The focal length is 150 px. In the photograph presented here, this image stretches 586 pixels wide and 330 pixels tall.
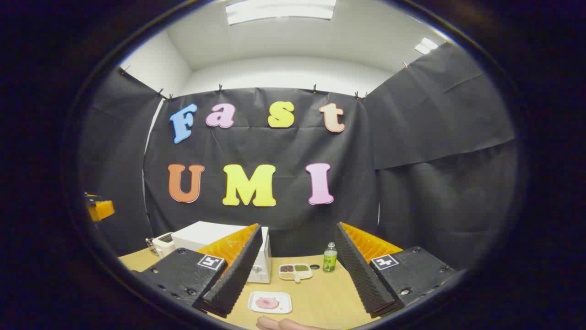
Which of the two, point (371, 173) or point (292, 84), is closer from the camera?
point (371, 173)

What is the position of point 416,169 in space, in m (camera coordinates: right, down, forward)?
(0.669, 0.008, 0.600)

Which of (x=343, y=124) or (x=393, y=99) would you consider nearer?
(x=393, y=99)

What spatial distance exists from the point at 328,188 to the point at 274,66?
143.2 cm

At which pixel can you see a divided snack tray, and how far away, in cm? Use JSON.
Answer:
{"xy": [295, 271], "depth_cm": 56.5}

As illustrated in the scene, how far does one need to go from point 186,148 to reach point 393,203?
4.759ft

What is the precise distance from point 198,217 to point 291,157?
79.1 centimetres

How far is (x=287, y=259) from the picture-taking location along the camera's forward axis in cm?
73.1

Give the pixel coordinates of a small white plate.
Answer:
(270, 302)

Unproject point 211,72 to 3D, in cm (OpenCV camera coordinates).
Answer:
(-80.9, -105.9, 95.1)

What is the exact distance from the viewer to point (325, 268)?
552 mm

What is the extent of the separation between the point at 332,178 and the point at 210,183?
0.794 metres

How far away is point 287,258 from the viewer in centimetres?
73.5

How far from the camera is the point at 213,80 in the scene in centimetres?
94.2

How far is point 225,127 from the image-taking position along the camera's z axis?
2.991 ft

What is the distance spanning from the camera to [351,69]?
1.242 meters

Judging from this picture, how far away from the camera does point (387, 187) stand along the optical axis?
823 mm

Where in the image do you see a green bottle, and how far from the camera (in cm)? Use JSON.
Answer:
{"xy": [329, 259], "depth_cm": 54.3}

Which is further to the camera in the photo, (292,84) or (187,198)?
(292,84)

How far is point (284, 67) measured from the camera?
3.906 ft
